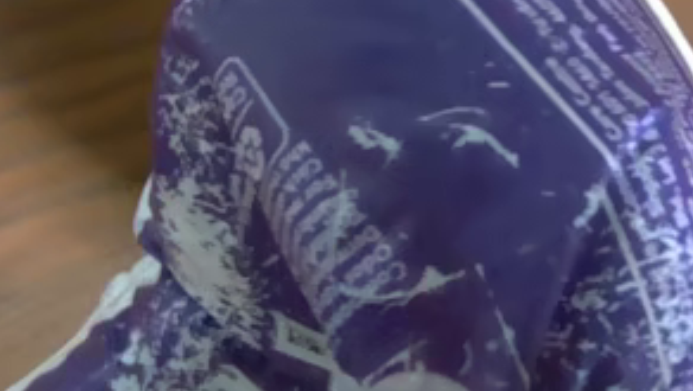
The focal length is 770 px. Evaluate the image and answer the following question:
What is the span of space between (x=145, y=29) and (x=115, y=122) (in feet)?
0.09

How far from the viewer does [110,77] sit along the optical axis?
0.753 feet

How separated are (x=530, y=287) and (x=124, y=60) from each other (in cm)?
17.9

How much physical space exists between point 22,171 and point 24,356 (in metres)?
0.05

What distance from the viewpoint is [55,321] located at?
238mm

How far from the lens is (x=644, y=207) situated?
75mm

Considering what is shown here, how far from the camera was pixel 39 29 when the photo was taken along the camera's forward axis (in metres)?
0.23

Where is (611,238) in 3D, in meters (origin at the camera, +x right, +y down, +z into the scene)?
(0.026, 0.004, 0.074)

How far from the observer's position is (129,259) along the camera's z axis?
237 millimetres

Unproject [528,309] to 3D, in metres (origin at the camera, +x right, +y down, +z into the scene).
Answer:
(0.018, 0.011, 0.075)

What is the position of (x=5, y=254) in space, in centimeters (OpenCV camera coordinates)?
(-9.2, 1.6, 23.3)

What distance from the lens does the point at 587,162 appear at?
0.248 feet

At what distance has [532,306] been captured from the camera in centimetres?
7.4

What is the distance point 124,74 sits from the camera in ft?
0.75

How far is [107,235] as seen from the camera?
0.774 ft
